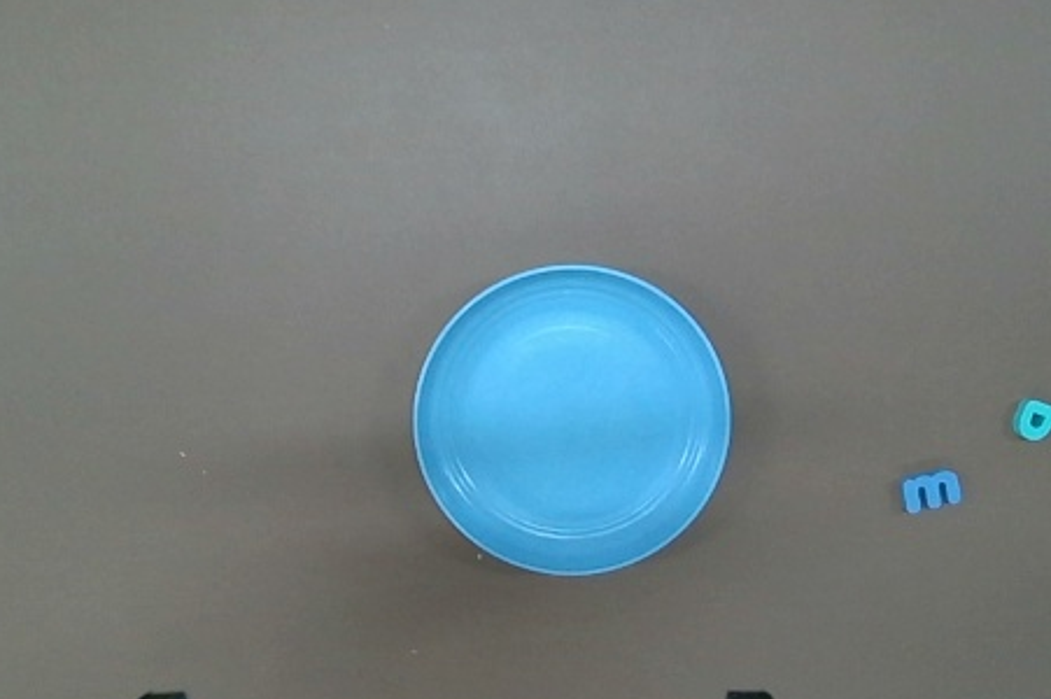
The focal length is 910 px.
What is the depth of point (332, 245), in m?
0.573
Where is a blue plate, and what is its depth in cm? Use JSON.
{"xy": [569, 418], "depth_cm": 58.4}
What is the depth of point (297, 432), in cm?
59.0
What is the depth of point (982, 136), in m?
0.563
